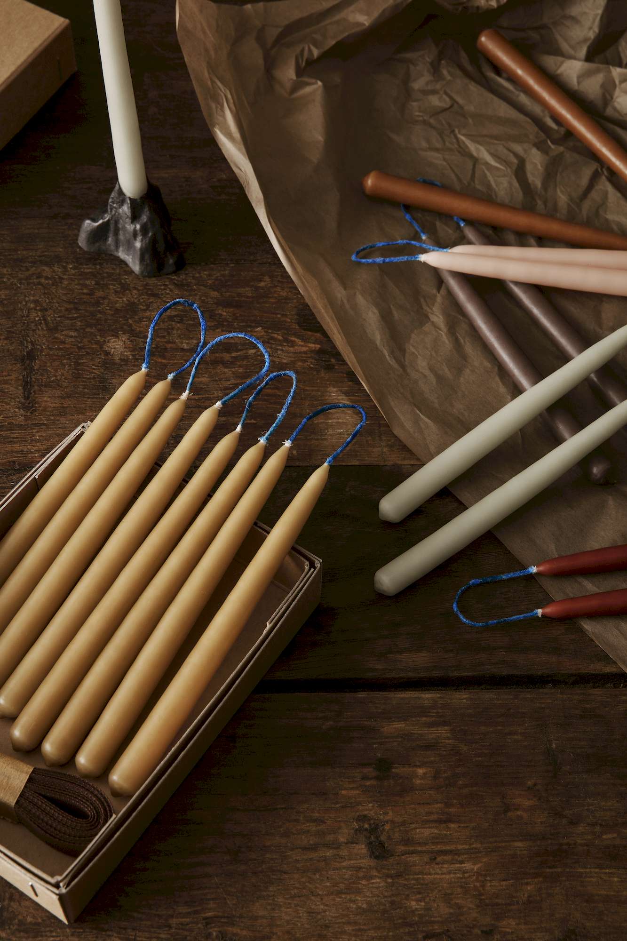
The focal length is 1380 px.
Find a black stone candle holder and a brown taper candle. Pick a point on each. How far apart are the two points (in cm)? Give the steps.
Black stone candle holder: pixel (136, 233), depth ≈ 83.1 cm
Brown taper candle: pixel (517, 363), depth ≈ 78.9 cm
Difference across the image ≈ 23.8 cm
Depth difference = 83.1 - 78.9 = 4.2 cm
Distance = √(difference across the image² + depth difference²) = √(23.8² + 4.2²) = 24.2 cm
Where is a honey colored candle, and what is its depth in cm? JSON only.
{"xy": [141, 611], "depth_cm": 65.6}
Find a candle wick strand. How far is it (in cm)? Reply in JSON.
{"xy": [490, 581], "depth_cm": 74.0}
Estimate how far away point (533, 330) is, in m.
0.828
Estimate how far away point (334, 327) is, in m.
0.817
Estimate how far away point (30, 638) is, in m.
0.659
